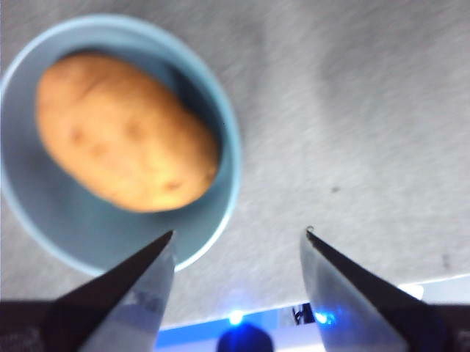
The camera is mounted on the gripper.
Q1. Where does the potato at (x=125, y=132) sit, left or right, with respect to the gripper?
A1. Left

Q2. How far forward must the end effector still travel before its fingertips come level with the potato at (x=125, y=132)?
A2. 0.028 m

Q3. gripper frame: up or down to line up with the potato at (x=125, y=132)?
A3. Up

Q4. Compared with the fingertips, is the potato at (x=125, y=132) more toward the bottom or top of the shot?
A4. Top

